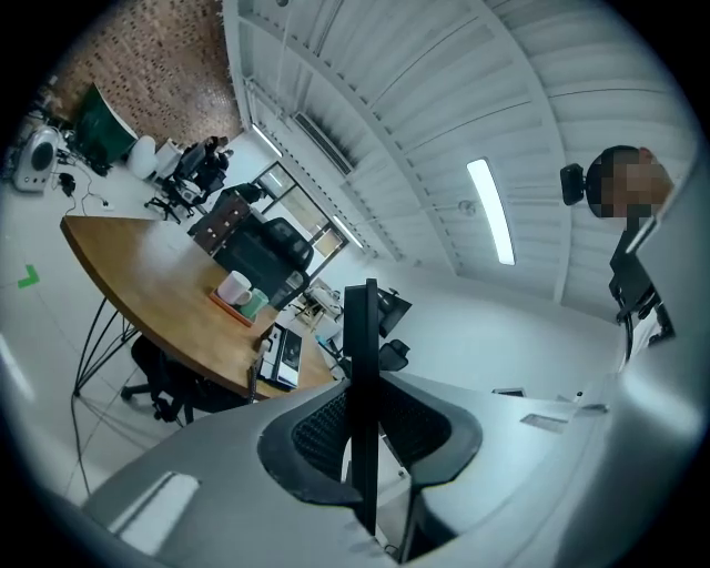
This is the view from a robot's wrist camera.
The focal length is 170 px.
From where the picture was taken, the spot at x=486, y=204 is about 114.4 centimetres away.
From where the picture was taken, the spot at x=259, y=146 is about 339.0 centimetres away.
From where the picture was taken, the spot at x=260, y=368 is about 36.3 centimetres away.
From where the picture was taken, the spot at x=338, y=334 is about 347.9 centimetres away.
From where the picture was taken, the spot at x=275, y=294 is about 86.2 centimetres away.
From where the picture was taken, the spot at x=234, y=170 is about 331.0 centimetres away.
distance from the spot at x=234, y=170 to the spot at x=275, y=294 is roughly 483.2 centimetres
